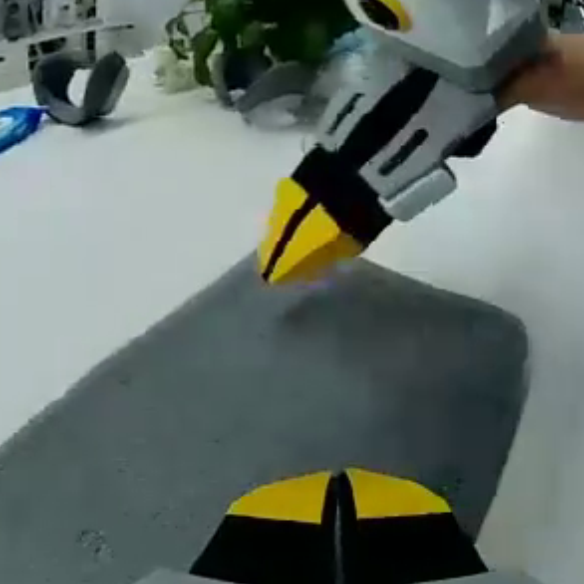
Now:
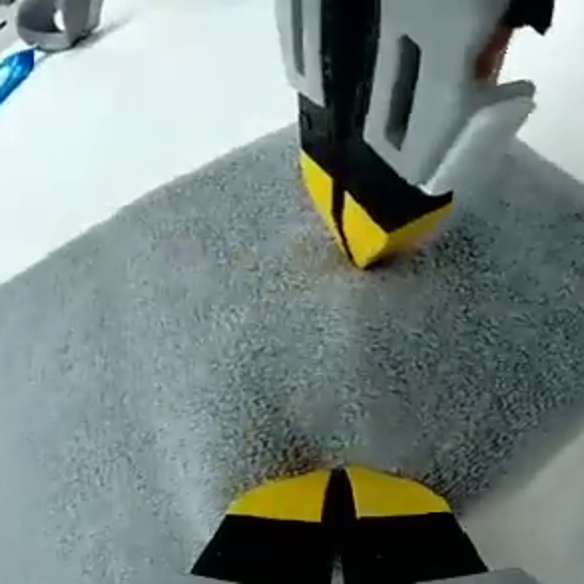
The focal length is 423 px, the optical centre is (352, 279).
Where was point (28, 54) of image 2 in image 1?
[35, 114]
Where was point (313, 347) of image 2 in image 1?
hidden
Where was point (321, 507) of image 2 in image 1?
on the gripper
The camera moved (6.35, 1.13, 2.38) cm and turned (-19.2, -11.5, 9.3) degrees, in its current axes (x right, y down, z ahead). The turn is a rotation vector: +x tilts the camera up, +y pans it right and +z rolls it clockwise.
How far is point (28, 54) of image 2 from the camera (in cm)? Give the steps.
Match in image 1: (35, 114)
Lens distortion: too large to triangulate
Depth by eye ~ 41.1 cm
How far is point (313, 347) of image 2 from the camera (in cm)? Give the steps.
Match in image 1: hidden, so can't triangulate
Depth by eye ~ 14.0 cm
